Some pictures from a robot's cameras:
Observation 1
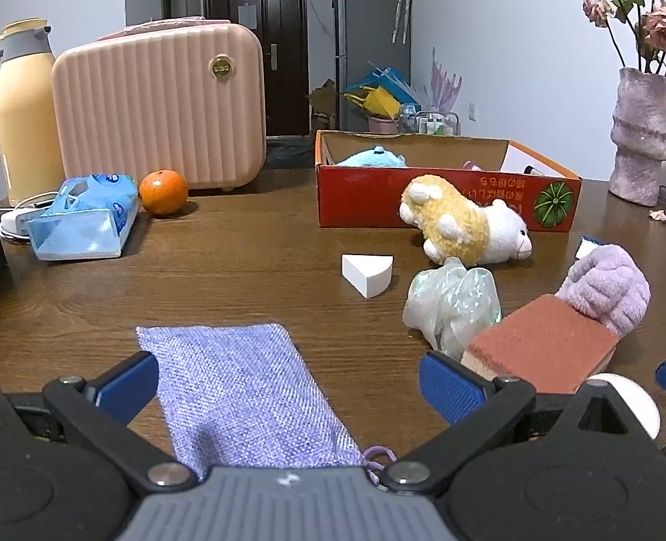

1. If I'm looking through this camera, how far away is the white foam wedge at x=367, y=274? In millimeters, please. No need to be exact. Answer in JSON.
{"value_mm": 322}
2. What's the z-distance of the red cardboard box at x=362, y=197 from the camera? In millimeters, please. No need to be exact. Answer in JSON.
{"value_mm": 432}
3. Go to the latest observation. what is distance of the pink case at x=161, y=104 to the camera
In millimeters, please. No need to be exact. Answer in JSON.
{"value_mm": 471}
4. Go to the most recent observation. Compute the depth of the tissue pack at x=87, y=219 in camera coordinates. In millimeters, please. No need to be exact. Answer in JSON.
{"value_mm": 350}
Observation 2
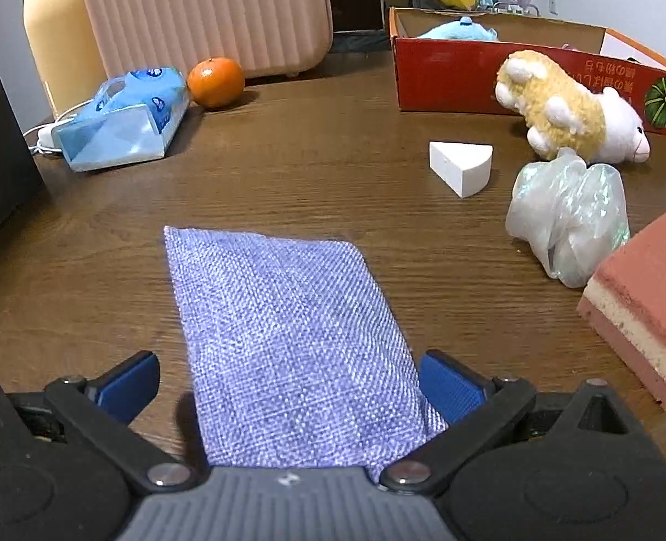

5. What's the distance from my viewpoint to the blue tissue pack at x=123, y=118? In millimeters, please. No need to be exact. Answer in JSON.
{"value_mm": 300}
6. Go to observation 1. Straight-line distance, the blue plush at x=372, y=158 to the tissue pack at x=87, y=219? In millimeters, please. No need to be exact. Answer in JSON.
{"value_mm": 300}
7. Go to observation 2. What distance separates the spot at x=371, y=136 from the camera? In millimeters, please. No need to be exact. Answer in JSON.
{"value_mm": 320}
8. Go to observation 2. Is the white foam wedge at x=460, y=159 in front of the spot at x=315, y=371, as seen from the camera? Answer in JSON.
{"value": false}
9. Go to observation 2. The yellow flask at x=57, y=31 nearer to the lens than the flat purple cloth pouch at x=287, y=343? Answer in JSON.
{"value": false}
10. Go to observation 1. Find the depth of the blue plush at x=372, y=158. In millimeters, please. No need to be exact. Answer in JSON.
{"value_mm": 420}
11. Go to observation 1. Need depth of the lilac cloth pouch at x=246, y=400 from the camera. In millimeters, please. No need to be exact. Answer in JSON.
{"value_mm": 185}
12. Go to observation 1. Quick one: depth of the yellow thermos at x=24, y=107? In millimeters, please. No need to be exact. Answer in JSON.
{"value_mm": 447}
